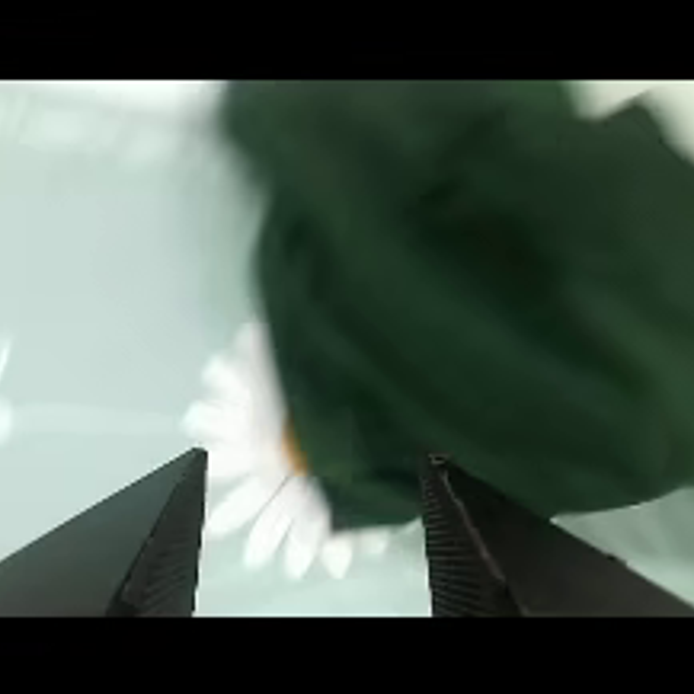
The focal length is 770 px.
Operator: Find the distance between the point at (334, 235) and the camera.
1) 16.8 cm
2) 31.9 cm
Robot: 2
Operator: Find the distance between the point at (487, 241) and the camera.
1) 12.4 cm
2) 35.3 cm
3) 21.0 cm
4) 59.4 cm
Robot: 2
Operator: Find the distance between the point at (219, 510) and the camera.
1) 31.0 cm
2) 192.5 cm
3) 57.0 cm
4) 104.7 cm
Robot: 1
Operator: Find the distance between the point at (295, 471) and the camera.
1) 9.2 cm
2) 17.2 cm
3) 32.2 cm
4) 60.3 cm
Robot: 3
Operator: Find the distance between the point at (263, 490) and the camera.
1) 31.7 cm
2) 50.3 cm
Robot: 1
